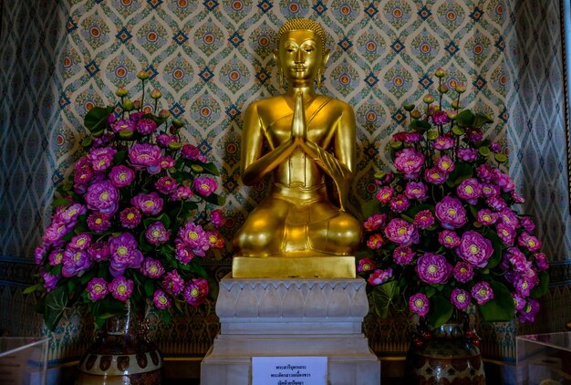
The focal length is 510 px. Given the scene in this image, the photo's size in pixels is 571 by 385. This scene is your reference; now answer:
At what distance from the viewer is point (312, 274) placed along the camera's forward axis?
2184 mm

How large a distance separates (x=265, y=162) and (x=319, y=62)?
68cm

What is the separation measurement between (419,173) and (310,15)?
1.40 meters

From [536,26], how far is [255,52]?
5.42 feet

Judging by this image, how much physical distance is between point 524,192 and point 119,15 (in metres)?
2.56

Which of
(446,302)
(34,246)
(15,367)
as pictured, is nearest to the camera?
(15,367)

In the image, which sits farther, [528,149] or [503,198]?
[528,149]

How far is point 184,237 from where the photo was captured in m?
2.23

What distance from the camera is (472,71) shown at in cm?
309

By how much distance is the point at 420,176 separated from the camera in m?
2.36

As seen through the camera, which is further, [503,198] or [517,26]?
[517,26]

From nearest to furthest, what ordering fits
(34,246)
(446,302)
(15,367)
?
1. (15,367)
2. (446,302)
3. (34,246)

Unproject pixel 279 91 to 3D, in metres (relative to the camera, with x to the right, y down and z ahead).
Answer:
(-0.04, -0.61, 3.13)

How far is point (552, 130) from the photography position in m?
2.94

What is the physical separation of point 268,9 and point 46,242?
191 cm

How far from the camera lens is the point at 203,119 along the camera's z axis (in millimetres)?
3062

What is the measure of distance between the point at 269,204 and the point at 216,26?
1.32 m

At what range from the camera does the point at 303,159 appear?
8.66ft

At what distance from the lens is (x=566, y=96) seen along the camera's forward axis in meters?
2.94

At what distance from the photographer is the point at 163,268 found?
2199 millimetres

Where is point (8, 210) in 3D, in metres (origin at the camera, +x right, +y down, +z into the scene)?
(-1.55, 0.10, 2.89)

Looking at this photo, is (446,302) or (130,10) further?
(130,10)

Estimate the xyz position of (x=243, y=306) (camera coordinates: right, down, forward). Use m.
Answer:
(-0.17, 0.45, 2.04)
